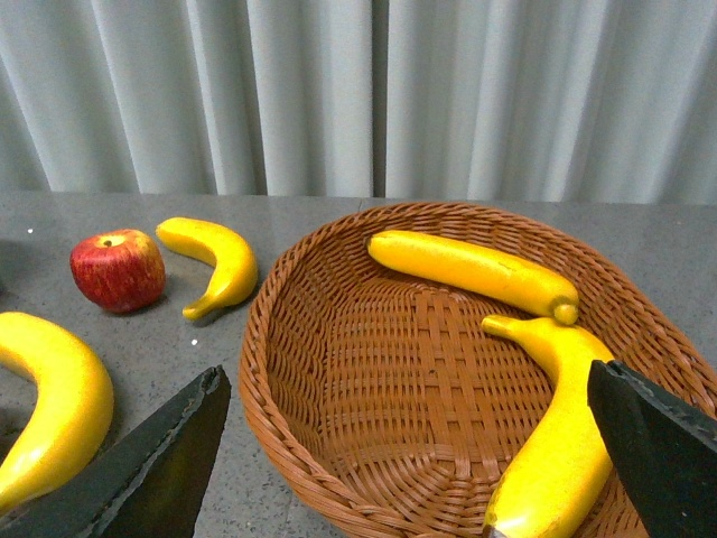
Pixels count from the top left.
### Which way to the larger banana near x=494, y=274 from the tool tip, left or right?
Right

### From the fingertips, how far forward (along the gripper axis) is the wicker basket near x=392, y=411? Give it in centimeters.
13 cm

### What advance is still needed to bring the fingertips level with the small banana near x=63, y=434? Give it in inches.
3 in

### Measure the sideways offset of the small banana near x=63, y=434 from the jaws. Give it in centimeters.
Left by 17 cm

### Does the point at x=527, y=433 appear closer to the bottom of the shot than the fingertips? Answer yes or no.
Yes

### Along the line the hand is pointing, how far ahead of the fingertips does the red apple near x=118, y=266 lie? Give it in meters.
0.24 m

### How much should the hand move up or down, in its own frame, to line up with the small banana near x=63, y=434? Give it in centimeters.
Down by 12 cm

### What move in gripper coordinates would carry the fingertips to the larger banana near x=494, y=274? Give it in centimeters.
Right by 10 cm / down by 11 cm / forward by 24 cm

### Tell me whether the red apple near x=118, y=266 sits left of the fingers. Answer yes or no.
Yes

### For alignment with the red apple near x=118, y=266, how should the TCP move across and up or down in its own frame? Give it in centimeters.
Left by 21 cm / down by 11 cm

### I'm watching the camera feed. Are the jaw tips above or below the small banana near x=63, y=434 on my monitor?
Above

